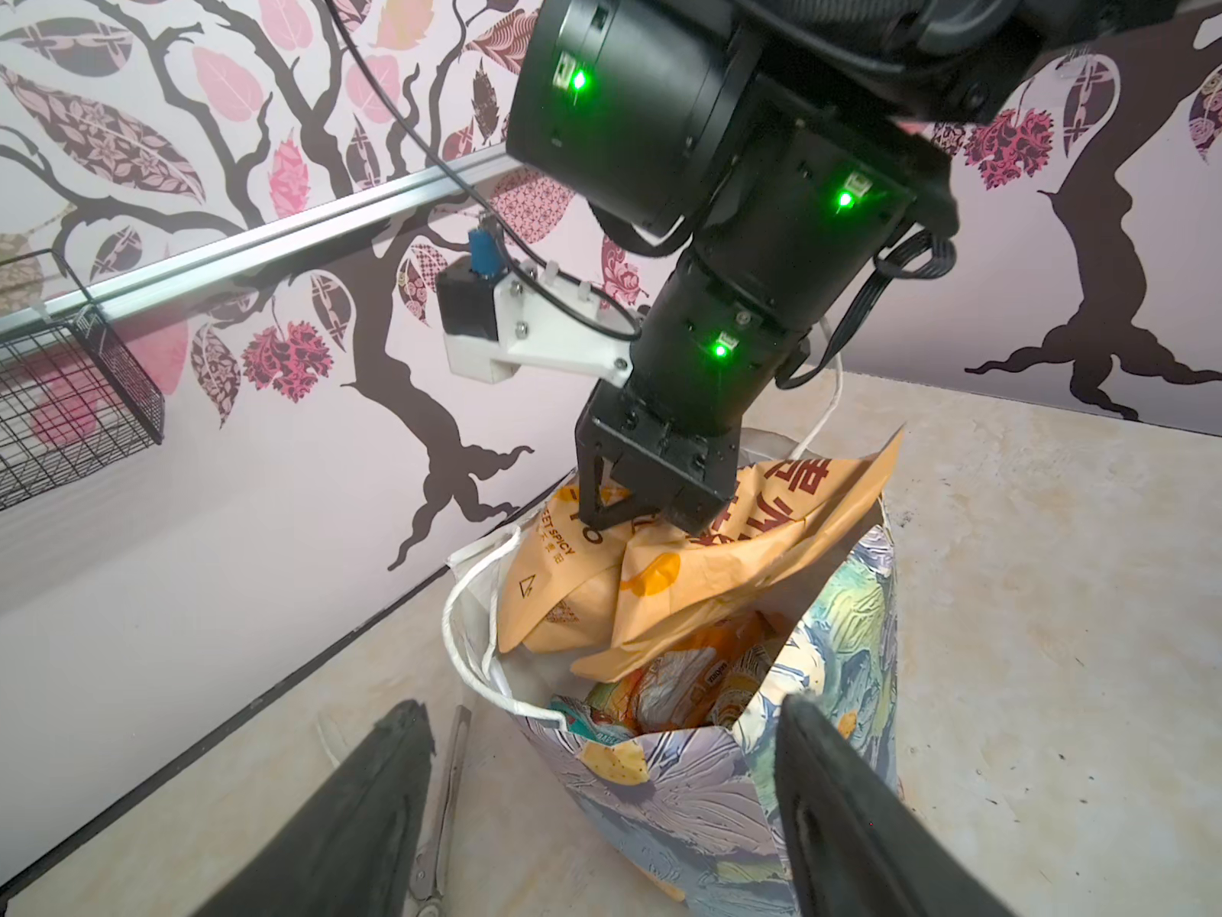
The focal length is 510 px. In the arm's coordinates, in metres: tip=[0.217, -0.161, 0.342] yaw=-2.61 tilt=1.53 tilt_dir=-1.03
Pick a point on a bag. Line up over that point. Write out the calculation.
Bag: at (676, 794)
Where the gripper would land: below the image
Gap right in the image: about -0.001 m
Gap up in the image: about 0.048 m
Image right, in the arm's axes = (cos(yaw), sin(yaw)) = (cos(-2.61), sin(-2.61)) = (-0.862, -0.507)
Image up, in the arm's axes = (-sin(yaw), cos(yaw)) = (0.507, -0.862)
Move = gap right * image right + gap up * image up = -0.001 * (-0.862, -0.507) + 0.048 * (0.507, -0.862) = (0.025, -0.041) m
Target = tip + move = (0.217, -0.161) + (0.025, -0.041) = (0.242, -0.202) m
Length of the move = sqrt(0.025^2 + (-0.041)^2) = 0.048 m
Lined up to begin with (within 0.02 m)? 0.048 >= 0.02, so no
